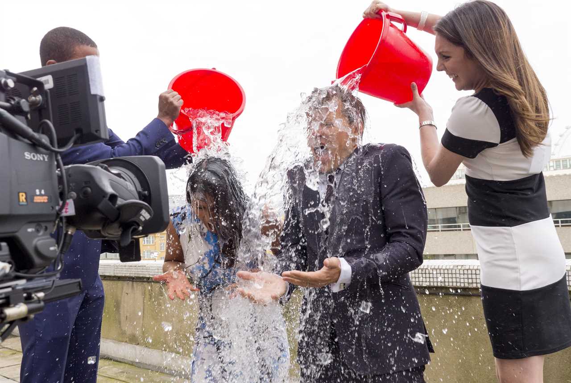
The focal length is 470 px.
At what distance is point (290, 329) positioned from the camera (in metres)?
3.66

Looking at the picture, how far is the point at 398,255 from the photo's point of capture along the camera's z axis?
5.66 feet

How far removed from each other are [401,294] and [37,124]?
138 cm

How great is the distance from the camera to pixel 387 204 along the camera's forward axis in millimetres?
1821

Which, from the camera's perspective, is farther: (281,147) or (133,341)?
(133,341)

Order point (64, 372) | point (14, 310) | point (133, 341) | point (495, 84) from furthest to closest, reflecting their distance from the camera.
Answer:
point (133, 341), point (64, 372), point (495, 84), point (14, 310)

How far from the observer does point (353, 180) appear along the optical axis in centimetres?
190

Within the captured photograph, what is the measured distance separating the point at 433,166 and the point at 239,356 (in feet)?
4.40

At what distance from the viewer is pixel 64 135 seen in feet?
4.75

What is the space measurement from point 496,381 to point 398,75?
1.81 meters

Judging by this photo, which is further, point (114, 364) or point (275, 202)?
point (114, 364)

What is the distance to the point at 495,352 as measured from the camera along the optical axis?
6.13 feet

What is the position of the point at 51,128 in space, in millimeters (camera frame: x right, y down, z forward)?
(-675, -183, 1363)

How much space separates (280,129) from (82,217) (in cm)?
124

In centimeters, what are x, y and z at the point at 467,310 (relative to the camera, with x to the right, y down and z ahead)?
(107, 70, 277)

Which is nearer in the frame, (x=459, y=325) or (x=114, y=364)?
(x=459, y=325)

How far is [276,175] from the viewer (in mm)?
2529

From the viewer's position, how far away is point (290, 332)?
12.0ft

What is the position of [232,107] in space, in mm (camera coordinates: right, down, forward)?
(-360, -566, 3182)

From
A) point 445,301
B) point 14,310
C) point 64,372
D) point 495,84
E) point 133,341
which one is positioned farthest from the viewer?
point 133,341

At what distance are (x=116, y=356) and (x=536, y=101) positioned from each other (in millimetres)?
4558

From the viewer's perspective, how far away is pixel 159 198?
1640mm

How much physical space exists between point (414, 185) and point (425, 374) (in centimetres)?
166
